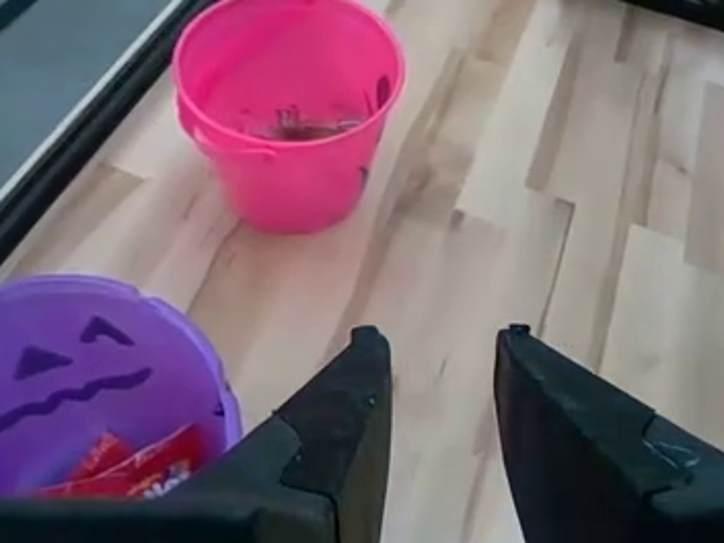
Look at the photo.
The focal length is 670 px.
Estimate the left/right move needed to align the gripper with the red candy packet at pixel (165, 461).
Left: 5.2 inches
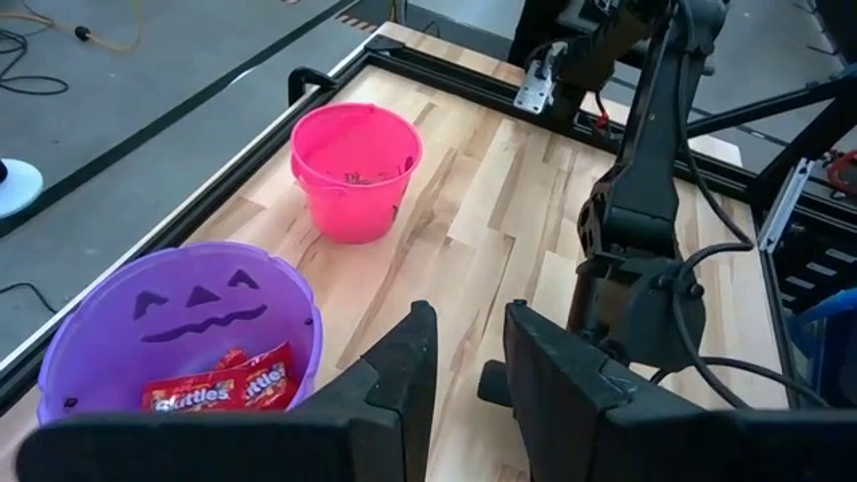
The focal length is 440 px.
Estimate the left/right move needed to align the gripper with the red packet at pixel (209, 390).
Left: 8.1 inches
